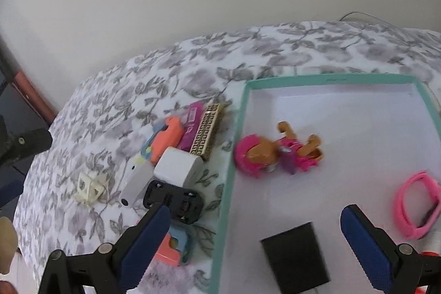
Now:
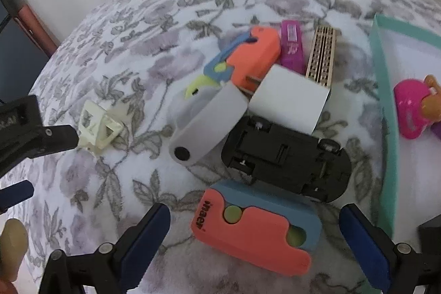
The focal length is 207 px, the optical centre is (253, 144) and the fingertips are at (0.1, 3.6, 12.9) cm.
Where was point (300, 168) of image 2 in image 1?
[175, 206]
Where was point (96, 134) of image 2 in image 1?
[88, 193]
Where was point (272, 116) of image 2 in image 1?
[165, 179]
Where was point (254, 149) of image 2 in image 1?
[155, 198]
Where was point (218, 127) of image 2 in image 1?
[137, 188]
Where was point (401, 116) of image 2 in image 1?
[239, 166]
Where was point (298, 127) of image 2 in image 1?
[177, 184]
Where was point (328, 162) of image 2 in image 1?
[189, 202]
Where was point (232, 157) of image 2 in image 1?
[147, 203]
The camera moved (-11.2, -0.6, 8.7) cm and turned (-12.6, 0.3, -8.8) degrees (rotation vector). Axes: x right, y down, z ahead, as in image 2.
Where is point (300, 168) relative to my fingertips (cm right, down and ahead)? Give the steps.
In image 1: (175, 206)
Lens distortion: too large to triangulate
Estimated depth ≈ 11.2 cm
Right of the camera = (x − centre x) × depth / focal length = (300 − 253) × 11.2 / 207 = 2.5 cm
Down from the camera = (y − centre y) × depth / focal length = (168 − 144) × 11.2 / 207 = 1.3 cm
Offset = (right, down, depth) − fingertips = (2.5, 1.3, 11.2) − (0.1, 3.6, 12.9) = (2.4, -2.3, -1.7) cm
Would closing now pinch that exact spot? no
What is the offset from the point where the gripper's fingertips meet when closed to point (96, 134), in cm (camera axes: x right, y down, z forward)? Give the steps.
In image 1: (88, 193)
Lens distortion: too large to triangulate
Estimated depth ≈ 14.9 cm
Right of the camera ≈ -14.4 cm
Down from the camera ≈ -0.9 cm
Offset = (right, down, depth) − fingertips = (-14.4, -0.9, 14.9) − (0.1, 3.6, 12.9) = (-14.5, -4.5, 2.0) cm
Would closing now pinch that exact spot? no
